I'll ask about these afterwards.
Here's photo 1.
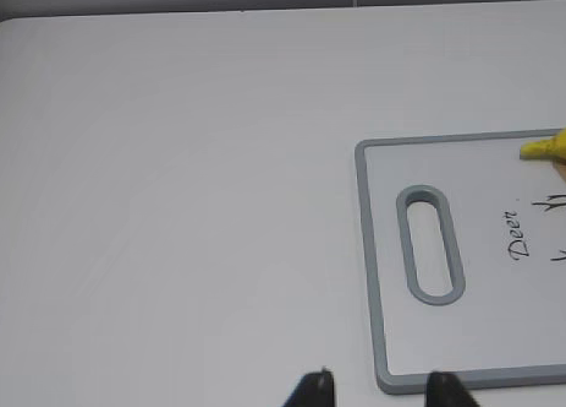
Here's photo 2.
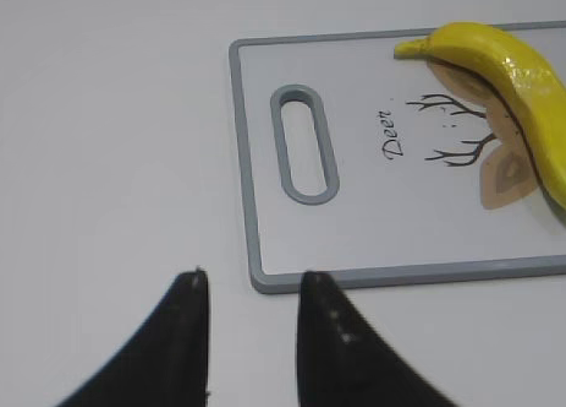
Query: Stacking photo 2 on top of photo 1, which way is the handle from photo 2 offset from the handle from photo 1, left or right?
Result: left
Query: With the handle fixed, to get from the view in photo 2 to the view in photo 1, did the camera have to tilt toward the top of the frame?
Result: yes
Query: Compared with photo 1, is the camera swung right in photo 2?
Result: yes
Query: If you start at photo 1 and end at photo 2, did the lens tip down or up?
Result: down
